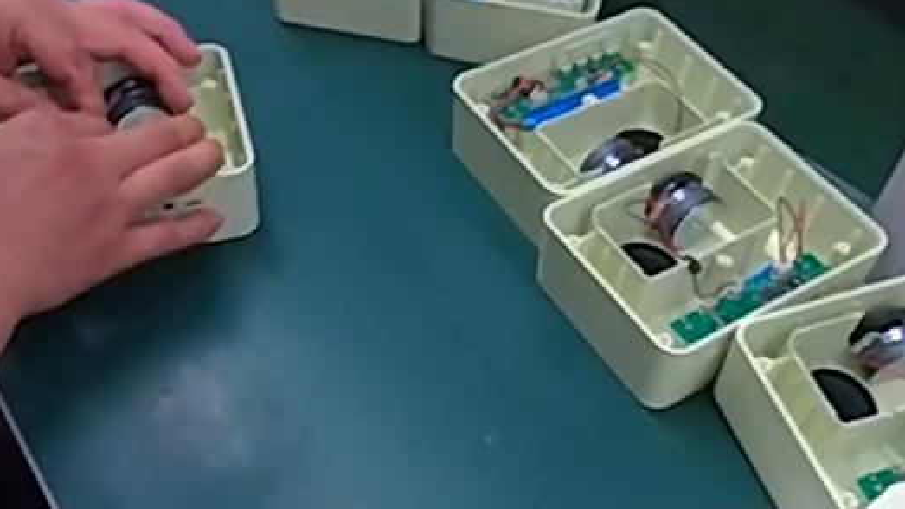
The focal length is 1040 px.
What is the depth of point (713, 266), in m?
0.507
